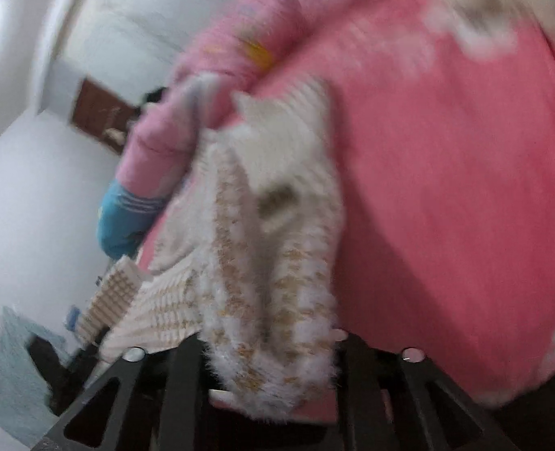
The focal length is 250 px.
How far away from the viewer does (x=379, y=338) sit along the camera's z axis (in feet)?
0.460

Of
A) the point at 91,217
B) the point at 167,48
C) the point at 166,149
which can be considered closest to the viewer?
the point at 166,149

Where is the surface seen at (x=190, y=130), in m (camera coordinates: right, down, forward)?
(-0.310, -0.338, 0.805)

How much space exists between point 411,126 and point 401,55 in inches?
6.50

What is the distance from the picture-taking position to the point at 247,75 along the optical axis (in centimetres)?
68.0

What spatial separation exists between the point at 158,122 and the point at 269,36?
477 mm

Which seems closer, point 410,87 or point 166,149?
point 410,87

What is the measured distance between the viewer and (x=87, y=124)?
2.338 meters

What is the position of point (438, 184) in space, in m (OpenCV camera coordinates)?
(0.116, -0.030, 0.153)

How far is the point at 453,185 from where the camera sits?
5.59 inches

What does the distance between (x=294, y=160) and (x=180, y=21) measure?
2422mm

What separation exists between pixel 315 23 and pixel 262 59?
0.206m

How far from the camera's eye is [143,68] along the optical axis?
193.3cm

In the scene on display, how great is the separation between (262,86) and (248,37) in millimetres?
176

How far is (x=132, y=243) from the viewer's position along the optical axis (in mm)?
1021

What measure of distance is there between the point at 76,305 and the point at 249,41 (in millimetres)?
2556

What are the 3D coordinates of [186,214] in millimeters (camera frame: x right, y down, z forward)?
(-185, -23, 485)

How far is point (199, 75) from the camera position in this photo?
0.718 metres

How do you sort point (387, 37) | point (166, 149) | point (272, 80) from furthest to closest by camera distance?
point (166, 149), point (272, 80), point (387, 37)

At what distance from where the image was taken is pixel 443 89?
18.0 cm

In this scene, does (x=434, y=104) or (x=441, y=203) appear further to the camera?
(x=434, y=104)

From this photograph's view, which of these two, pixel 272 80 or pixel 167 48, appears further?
pixel 167 48

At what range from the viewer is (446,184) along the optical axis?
0.147 m
